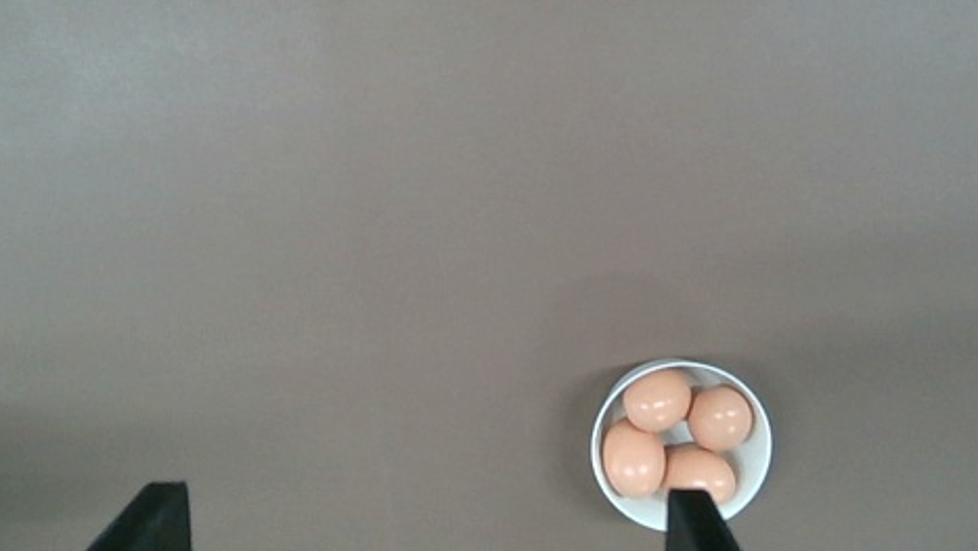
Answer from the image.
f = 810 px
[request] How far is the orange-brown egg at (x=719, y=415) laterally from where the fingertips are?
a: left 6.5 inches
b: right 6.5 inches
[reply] b
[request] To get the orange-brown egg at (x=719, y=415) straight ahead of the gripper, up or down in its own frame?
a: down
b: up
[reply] a
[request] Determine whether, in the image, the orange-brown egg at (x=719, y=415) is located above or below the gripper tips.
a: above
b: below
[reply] a
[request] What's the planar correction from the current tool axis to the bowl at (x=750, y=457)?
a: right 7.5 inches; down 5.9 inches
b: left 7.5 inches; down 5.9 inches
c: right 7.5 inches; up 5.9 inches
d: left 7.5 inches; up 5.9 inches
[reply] a
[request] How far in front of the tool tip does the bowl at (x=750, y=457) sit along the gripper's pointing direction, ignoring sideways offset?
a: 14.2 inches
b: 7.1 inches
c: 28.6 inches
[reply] a
